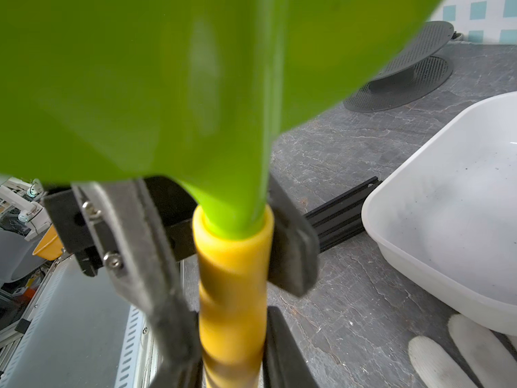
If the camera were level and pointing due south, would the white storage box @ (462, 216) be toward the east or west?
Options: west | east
west

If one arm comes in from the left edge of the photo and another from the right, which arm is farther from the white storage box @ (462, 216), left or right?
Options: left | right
left

